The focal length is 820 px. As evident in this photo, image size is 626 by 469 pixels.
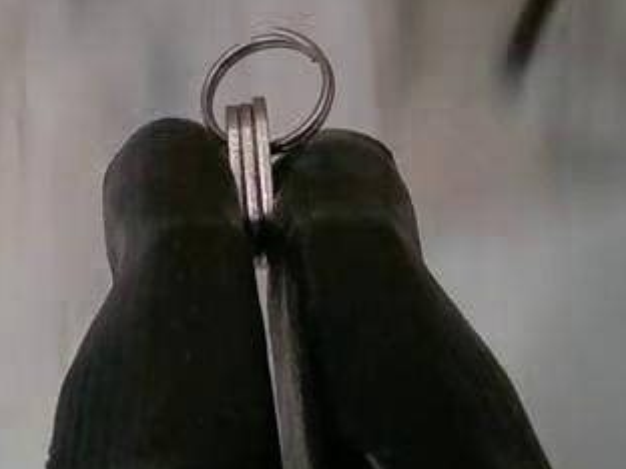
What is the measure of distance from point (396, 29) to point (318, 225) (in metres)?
0.763

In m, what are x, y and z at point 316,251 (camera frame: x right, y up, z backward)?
(0.000, -0.001, -0.074)

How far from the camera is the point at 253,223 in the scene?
87 millimetres

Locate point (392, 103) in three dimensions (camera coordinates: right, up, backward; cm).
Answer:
(7.5, 12.7, -79.4)

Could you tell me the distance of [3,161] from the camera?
79.5 cm

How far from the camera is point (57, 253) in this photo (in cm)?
77.0

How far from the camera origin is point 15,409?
0.745 m

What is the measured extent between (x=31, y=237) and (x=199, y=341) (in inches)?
30.02

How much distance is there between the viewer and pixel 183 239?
2.89 inches

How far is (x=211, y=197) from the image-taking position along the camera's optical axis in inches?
3.23

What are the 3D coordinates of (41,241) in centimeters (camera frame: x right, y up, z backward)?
(-26.6, -0.8, -77.4)

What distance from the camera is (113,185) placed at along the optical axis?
0.298 ft

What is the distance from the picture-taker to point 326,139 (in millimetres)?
98

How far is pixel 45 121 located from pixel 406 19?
38.1 cm

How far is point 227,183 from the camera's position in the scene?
8.7cm
